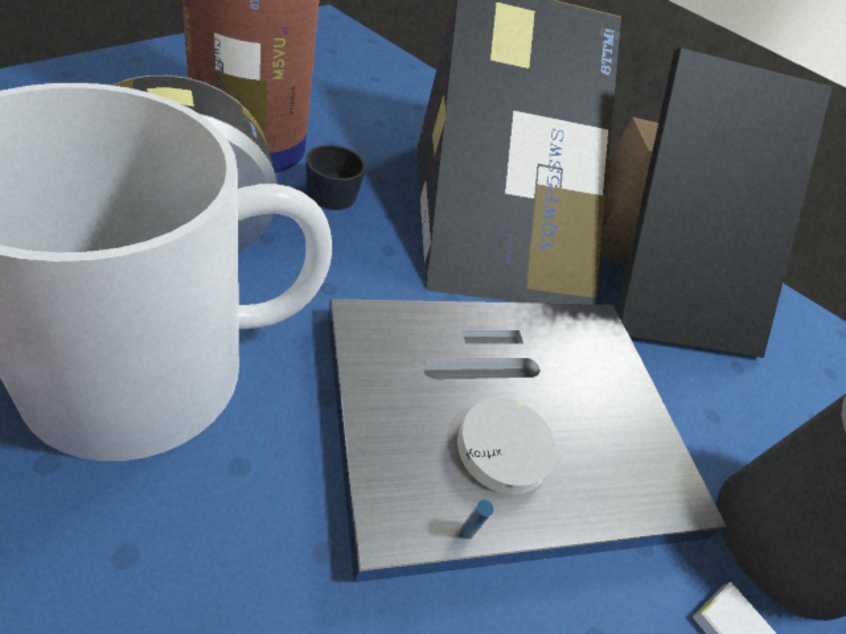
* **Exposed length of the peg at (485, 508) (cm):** 2
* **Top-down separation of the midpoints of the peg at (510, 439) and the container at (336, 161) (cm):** 19
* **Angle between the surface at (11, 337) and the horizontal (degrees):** 90
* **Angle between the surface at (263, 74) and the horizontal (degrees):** 90
